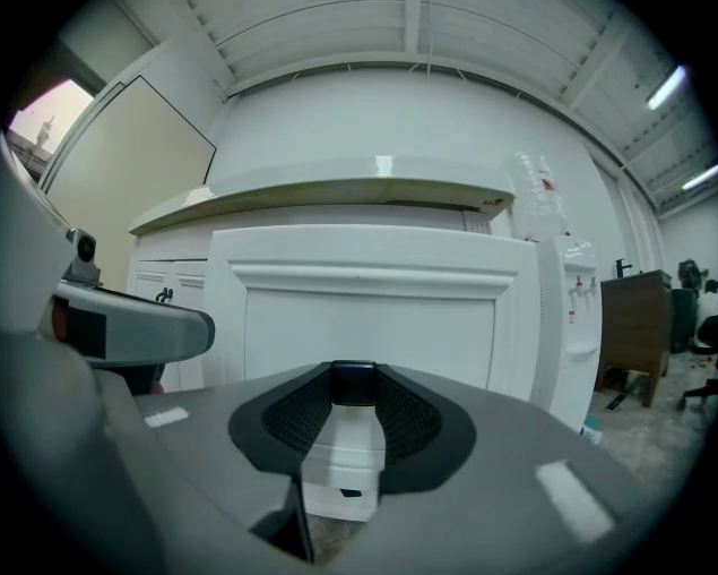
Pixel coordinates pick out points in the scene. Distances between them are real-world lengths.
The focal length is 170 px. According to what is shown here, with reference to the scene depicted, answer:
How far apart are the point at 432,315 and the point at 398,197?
0.614ft

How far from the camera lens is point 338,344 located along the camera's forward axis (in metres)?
0.123

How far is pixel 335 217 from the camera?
24.7 cm

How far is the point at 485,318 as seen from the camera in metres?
0.118

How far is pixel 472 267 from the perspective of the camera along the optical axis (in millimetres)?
113

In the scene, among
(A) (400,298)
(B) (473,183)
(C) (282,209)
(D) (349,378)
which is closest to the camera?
(D) (349,378)

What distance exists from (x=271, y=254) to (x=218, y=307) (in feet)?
0.227

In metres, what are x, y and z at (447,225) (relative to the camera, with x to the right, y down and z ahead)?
(0.134, -0.093, 0.233)

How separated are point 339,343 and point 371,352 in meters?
0.024

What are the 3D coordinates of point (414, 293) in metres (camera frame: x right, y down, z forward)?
(0.040, 0.005, 0.119)

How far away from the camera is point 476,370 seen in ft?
0.385

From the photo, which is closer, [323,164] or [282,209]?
[323,164]

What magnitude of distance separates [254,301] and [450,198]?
0.908 feet

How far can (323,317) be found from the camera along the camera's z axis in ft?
0.409

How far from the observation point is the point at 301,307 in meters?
0.125

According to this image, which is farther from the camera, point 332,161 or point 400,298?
point 332,161

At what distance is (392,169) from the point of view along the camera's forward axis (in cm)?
19.4

